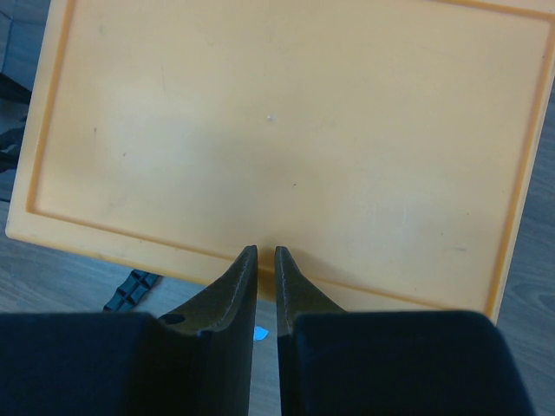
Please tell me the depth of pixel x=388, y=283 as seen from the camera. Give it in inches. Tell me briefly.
Depth: 6.0 inches.

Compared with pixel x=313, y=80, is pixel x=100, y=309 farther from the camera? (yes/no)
yes

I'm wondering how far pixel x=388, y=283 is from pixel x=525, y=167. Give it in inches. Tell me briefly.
Roughly 3.1 inches in a straight line.

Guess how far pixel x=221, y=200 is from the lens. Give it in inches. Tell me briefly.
6.2 inches from the camera.

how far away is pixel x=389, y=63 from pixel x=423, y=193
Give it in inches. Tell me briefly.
My estimate is 2.4 inches.

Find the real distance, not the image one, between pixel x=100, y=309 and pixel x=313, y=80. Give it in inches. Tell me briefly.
I'd say 11.2 inches.

